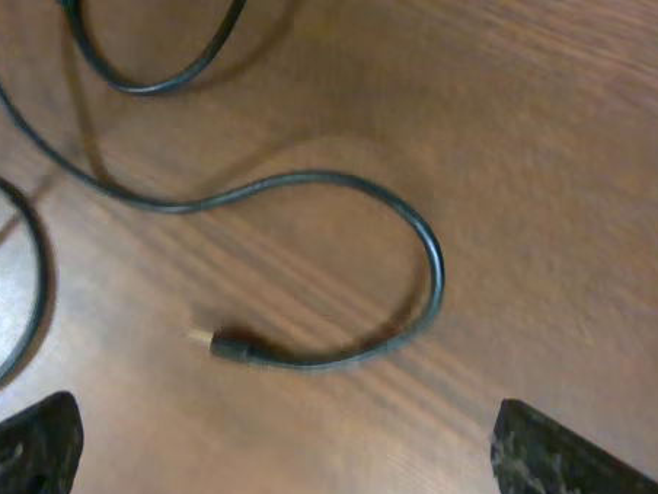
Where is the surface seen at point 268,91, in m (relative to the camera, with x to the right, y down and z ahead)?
(-0.032, -0.082, 0.247)

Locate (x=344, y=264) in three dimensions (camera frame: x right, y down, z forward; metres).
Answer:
(0.007, 0.009, 0.234)

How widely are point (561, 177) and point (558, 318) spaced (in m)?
0.065

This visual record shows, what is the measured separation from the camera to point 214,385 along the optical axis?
0.780ft

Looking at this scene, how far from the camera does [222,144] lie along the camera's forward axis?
24.8cm

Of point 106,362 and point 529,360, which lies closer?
point 529,360

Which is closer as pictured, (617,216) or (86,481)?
(617,216)

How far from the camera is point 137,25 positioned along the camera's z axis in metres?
0.260

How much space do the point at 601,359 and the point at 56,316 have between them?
0.902ft

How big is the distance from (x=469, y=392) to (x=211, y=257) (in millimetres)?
142

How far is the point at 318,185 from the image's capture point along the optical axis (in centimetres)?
24.0

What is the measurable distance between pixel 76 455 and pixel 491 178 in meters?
0.202

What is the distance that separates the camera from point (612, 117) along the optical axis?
0.739 ft

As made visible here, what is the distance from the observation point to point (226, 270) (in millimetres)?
242

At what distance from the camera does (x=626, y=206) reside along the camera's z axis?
221mm

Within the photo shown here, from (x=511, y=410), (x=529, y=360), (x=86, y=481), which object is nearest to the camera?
(x=511, y=410)

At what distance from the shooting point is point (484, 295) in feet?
0.739

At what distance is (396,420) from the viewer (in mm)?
226

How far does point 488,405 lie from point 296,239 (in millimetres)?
118

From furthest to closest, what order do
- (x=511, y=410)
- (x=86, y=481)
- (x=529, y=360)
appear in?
(x=86, y=481) > (x=529, y=360) > (x=511, y=410)

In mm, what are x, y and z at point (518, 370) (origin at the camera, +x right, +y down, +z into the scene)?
(85, 56, 221)

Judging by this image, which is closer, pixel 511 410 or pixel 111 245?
pixel 511 410
